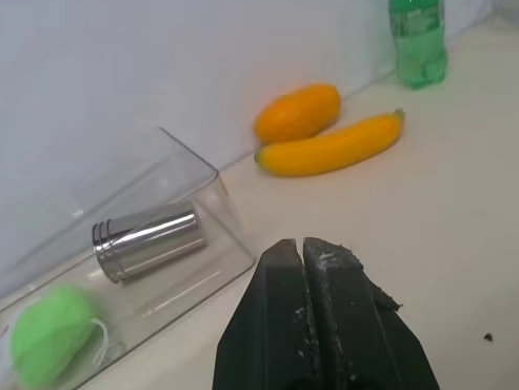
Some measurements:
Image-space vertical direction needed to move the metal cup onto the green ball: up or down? down
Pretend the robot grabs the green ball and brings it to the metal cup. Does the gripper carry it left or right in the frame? right
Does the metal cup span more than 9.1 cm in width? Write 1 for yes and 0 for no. 0
